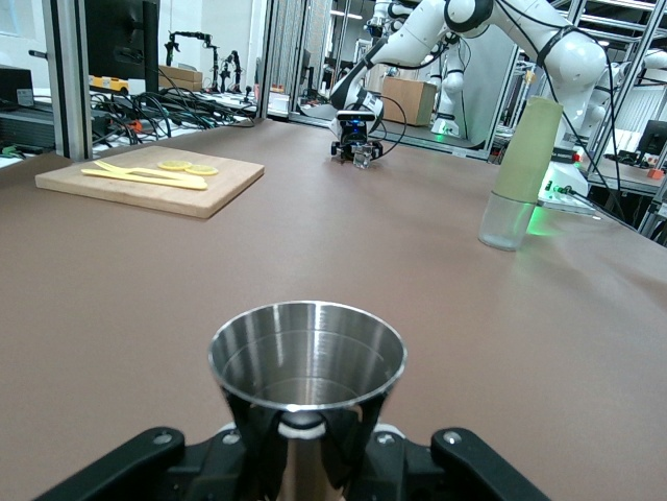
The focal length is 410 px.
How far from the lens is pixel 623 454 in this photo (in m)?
0.28

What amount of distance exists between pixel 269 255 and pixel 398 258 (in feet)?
0.57

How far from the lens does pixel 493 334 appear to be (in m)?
0.40

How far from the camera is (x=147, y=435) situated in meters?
0.10

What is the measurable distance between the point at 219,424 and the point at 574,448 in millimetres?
238

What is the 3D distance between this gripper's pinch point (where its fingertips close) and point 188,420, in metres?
0.11

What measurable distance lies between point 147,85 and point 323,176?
31.83 inches

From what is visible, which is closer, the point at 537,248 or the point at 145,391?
the point at 145,391

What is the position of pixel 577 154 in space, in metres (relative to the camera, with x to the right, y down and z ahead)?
(0.642, -0.267, 1.069)

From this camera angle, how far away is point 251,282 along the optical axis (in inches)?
16.04

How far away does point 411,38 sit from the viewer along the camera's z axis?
1061 millimetres

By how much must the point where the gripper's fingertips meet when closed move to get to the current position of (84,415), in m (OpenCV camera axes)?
(-0.134, 0.029, 0.064)

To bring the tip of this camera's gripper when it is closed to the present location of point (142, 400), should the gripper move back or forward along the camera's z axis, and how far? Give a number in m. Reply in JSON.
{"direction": "forward", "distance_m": 0.082}

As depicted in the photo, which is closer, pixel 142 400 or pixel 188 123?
pixel 142 400

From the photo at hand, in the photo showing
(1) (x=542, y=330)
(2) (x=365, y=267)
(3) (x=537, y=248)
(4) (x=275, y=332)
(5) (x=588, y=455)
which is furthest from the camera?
(3) (x=537, y=248)

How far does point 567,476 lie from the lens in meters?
0.25

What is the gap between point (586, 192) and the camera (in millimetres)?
1088

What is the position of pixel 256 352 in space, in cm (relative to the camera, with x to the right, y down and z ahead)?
(-2.3, 2.7, 11.4)

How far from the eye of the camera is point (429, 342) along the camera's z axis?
363mm

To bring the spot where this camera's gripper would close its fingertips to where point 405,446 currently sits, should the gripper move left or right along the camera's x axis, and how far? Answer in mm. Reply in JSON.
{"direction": "right", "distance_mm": 29}

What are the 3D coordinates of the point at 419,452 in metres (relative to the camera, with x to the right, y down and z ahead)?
(0.022, 0.053, 0.109)

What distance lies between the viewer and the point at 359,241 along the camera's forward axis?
22.52 inches

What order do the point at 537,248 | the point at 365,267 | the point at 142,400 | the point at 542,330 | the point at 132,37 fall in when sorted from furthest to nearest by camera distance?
the point at 132,37 → the point at 537,248 → the point at 365,267 → the point at 542,330 → the point at 142,400

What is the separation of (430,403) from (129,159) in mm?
652

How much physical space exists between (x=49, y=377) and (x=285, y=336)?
21.6cm

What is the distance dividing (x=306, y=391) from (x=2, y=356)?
0.821 feet

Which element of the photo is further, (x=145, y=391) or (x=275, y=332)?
(x=145, y=391)
